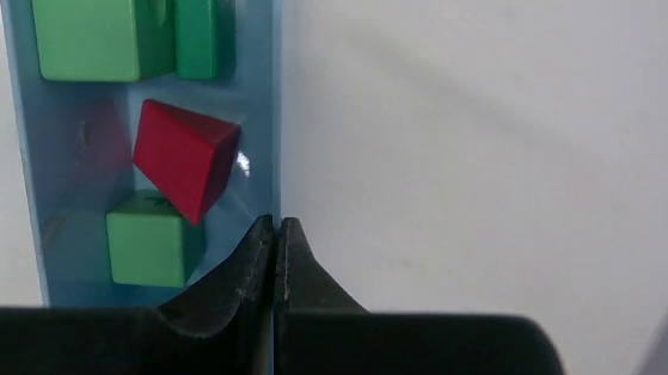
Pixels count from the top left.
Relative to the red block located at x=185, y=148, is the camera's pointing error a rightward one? yes
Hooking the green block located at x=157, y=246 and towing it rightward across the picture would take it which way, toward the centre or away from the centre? toward the centre
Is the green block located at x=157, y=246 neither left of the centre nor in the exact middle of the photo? no
